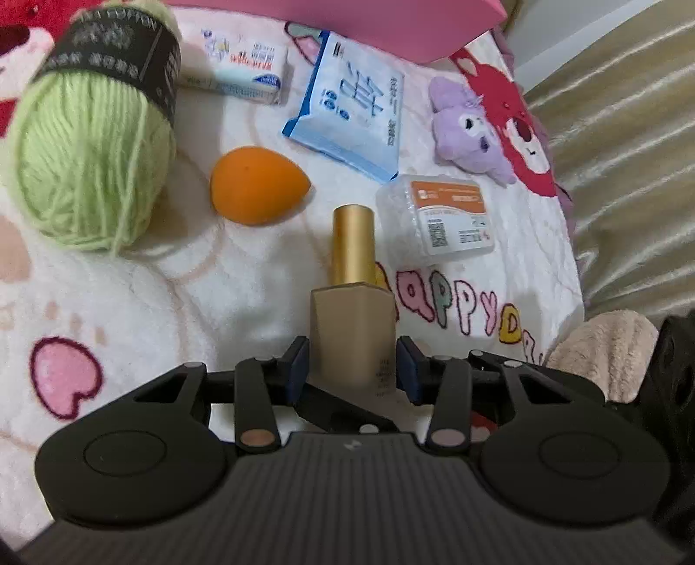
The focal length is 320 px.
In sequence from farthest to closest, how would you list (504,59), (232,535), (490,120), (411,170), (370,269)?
1. (504,59)
2. (490,120)
3. (411,170)
4. (370,269)
5. (232,535)

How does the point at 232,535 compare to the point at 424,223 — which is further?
the point at 424,223

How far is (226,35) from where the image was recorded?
155mm

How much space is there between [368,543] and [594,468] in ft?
0.150

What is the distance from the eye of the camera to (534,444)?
53mm

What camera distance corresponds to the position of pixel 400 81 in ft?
0.792

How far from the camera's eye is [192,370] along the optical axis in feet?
0.285

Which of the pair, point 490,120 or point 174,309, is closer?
point 174,309

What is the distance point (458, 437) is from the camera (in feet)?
0.195

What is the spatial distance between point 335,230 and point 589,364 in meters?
0.258

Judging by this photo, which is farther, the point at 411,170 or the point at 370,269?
the point at 411,170

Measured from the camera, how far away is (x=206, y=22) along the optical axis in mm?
167

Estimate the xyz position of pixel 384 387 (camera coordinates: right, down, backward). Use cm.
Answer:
(1.5, 5.3, -14.0)

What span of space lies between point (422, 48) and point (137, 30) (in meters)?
0.259

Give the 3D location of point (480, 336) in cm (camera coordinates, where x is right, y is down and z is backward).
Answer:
(10.3, 5.2, -24.0)

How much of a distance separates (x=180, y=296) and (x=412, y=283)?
146mm

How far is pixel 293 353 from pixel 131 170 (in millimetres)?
88

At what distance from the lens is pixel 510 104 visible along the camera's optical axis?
0.371m

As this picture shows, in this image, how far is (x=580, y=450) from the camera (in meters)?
0.047

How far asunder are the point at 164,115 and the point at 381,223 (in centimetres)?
14.7

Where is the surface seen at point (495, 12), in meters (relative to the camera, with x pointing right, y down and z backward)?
(0.127, -0.226, -0.196)

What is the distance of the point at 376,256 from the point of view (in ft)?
0.668

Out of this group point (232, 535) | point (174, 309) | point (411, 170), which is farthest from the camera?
point (411, 170)
